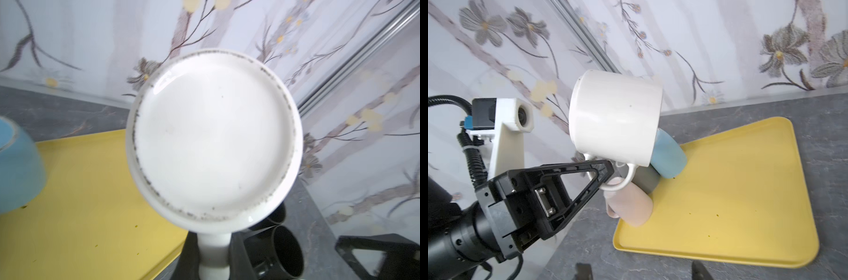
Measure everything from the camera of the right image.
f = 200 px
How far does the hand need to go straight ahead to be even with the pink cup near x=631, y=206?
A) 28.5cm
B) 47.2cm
A) 28.5cm

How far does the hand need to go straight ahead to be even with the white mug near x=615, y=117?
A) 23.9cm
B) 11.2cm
B) 11.2cm

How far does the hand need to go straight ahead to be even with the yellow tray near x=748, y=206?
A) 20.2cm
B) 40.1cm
A) 20.2cm

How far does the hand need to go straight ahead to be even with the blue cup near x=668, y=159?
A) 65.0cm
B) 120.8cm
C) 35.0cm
C) 35.0cm

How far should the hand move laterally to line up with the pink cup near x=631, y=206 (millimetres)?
left by 18mm

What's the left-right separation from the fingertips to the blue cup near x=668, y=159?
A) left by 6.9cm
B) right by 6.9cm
B) right by 6.9cm

